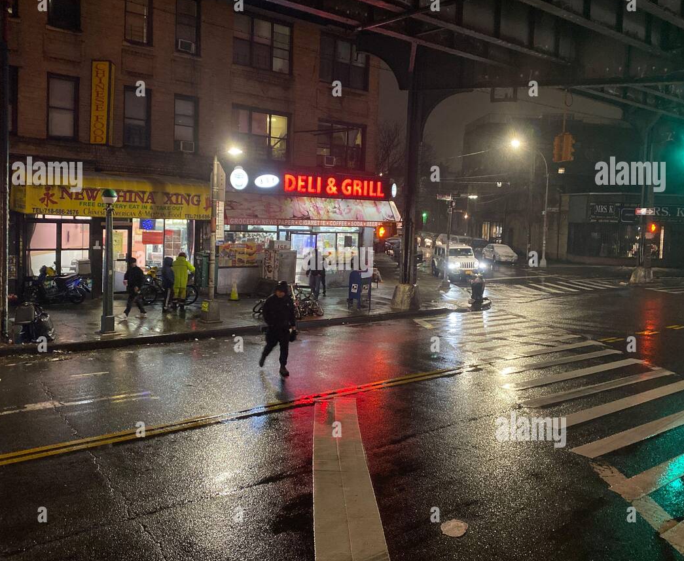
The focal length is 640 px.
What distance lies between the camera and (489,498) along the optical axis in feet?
21.3

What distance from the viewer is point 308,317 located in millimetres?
19072

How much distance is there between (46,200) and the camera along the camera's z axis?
744 inches

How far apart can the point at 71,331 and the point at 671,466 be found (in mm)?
12866

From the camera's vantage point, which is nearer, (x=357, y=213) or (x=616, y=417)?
(x=616, y=417)

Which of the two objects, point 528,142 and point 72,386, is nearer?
point 72,386

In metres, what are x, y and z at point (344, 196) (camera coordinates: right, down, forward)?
(0.11, -3.51, 26.87)

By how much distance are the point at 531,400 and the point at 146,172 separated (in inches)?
626

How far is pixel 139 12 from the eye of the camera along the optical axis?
21446mm

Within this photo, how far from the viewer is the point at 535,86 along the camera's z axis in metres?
18.8

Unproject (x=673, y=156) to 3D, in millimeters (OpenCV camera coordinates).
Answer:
(28188, -10525, 54493)

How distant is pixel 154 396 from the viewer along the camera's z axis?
33.2ft

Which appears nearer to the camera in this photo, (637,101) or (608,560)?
(608,560)

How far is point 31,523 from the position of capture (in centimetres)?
561

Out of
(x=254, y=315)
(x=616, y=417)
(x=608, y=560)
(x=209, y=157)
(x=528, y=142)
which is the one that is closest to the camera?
(x=608, y=560)

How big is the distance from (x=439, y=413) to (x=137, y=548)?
533 centimetres

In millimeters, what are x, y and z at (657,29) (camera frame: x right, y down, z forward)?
(8409, -6688, 17151)

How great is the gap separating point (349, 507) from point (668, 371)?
944cm

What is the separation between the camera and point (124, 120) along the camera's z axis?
21462mm

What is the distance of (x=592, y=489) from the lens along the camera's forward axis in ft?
22.2

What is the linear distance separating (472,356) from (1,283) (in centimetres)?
1049

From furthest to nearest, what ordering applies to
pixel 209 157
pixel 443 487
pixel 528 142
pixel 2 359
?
pixel 528 142 → pixel 209 157 → pixel 2 359 → pixel 443 487

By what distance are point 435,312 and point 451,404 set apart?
40.0 feet
